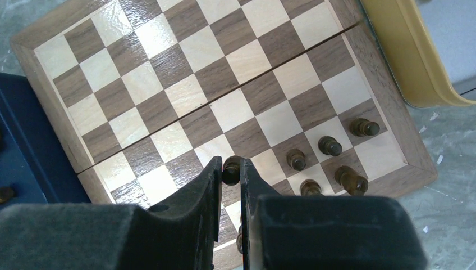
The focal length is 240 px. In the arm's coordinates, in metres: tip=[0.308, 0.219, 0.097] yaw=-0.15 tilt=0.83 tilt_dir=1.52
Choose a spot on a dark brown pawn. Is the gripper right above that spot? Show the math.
Dark brown pawn: at (364, 127)
Spot straight below the gripper: (233, 164)
Offset right in the image ≈ 0.092 m
Offset up in the image ≈ 0.022 m
Image right, in the arm's axes = (cos(yaw), sin(yaw)) = (cos(-0.15), sin(-0.15)) = (0.989, -0.149)
Image up, in the arm's axes = (-sin(yaw), cos(yaw)) = (0.149, 0.989)
Move = offset right * image right + offset up * image up = 0.092 * (0.989, -0.149) + 0.022 * (0.149, 0.989) = (0.094, 0.008) m
Target = tip + move = (0.308, 0.219) + (0.094, 0.008) = (0.402, 0.227) m
Distance to move = sqrt(0.094^2 + 0.008^2) = 0.094 m
Lined up (within 0.02 m)? 0.094 >= 0.02, so no
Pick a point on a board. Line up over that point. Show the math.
Board: at (121, 58)
Spot straight below the gripper: (233, 164)
Offset right in the image ≈ -0.110 m
Offset up in the image ≈ 0.083 m
Image right, in the arm's axes = (cos(yaw), sin(yaw)) = (cos(-0.15), sin(-0.15)) = (0.989, -0.149)
Image up, in the arm's axes = (-sin(yaw), cos(yaw)) = (0.149, 0.989)
Move = offset right * image right + offset up * image up = -0.110 * (0.989, -0.149) + 0.083 * (0.149, 0.989) = (-0.096, 0.098) m
Target = tip + move = (0.308, 0.219) + (-0.096, 0.098) = (0.212, 0.317) m
Distance to move = sqrt((-0.096)^2 + 0.098^2) = 0.137 m
Lined up already (within 0.02 m)? 0.137 >= 0.02, so no
